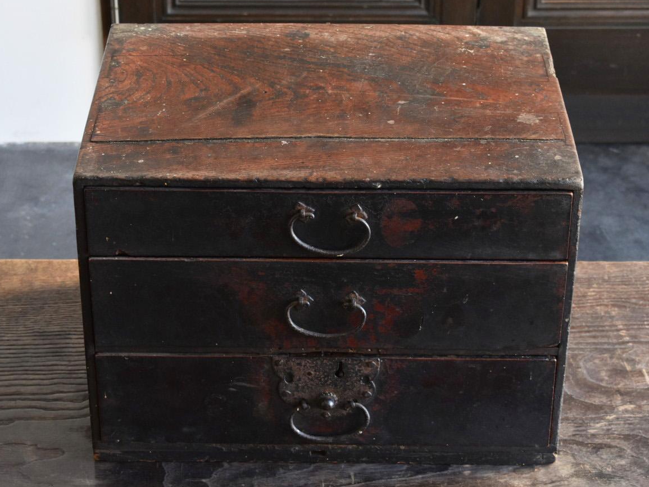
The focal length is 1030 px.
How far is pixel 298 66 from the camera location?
132cm

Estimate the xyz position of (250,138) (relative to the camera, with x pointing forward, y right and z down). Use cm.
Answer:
(115, -8, -12)

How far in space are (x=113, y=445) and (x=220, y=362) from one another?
0.58 ft

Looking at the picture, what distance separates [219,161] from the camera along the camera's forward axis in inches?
43.3

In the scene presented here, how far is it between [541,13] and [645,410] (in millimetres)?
1736

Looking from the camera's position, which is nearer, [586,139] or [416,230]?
[416,230]

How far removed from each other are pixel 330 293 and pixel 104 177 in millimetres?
275

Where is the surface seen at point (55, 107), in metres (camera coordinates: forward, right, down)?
(2.98, -0.78, -0.40)

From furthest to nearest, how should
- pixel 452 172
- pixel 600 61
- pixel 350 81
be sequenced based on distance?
pixel 600 61 → pixel 350 81 → pixel 452 172

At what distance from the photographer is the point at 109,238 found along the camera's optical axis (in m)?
1.11

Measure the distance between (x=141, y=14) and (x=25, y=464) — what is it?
1.79m

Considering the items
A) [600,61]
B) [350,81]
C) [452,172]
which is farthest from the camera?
[600,61]

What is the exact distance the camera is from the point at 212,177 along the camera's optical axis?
1.07m

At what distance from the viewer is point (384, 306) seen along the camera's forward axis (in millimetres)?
1145

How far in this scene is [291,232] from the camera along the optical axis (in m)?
1.09

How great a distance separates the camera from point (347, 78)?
4.23 feet

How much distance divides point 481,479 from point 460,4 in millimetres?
1814

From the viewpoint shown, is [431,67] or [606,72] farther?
[606,72]

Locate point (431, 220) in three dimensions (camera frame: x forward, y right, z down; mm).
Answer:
(1089, 114, -25)

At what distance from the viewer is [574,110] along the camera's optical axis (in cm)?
301

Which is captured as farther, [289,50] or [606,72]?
[606,72]

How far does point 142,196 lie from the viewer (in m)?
1.08

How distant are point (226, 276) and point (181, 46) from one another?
390 mm
